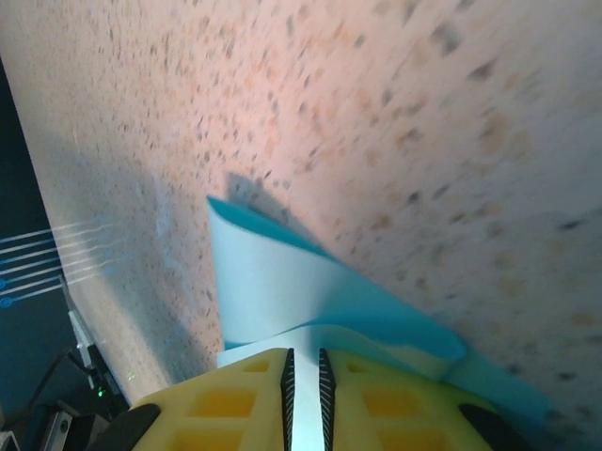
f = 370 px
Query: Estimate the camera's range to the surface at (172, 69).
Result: around 0.121 metres
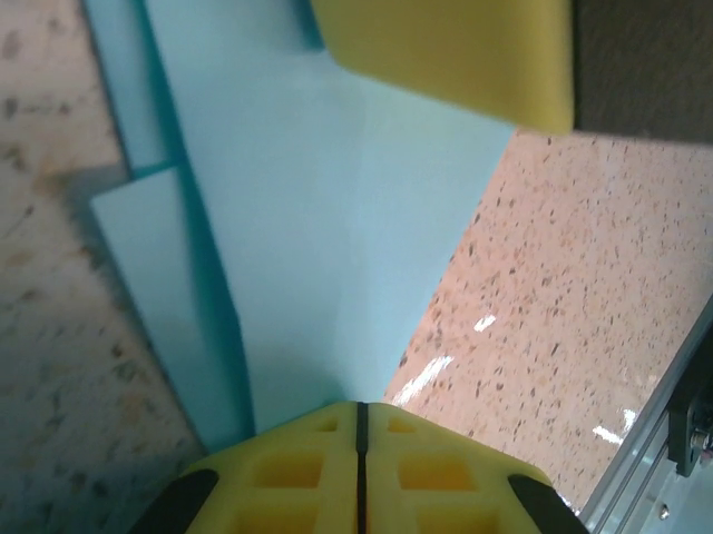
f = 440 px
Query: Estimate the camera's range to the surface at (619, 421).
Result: around 0.210 metres
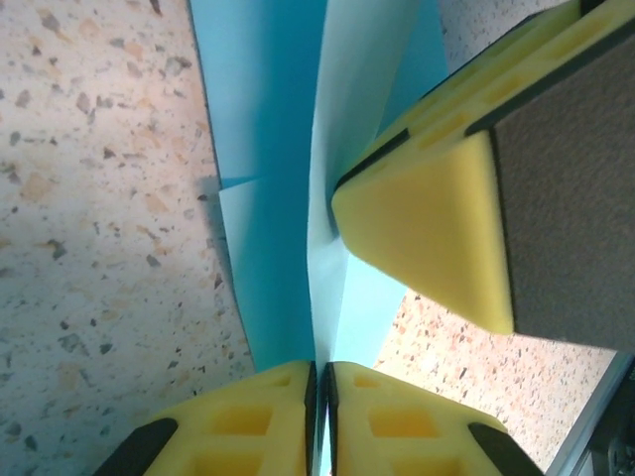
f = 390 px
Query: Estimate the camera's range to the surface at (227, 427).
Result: around 0.069 metres
